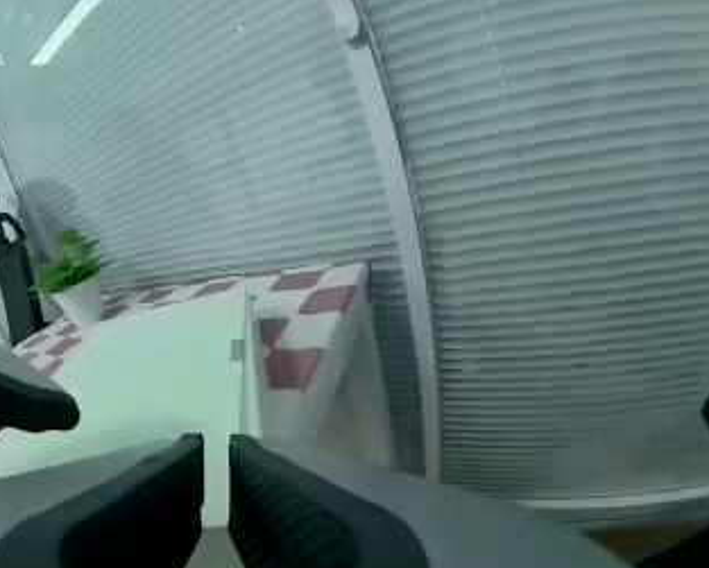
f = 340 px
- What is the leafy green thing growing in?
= It is growing in a white pot.
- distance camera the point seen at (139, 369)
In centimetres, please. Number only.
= 26.4
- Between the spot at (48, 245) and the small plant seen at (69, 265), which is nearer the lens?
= small plant seen at (69, 265)
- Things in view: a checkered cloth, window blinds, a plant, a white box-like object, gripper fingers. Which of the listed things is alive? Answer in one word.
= Plant
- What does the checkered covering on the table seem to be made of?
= It seems to be made of cloth or a plastic-like sheet.
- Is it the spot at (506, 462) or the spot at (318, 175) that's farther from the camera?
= spot at (506, 462)
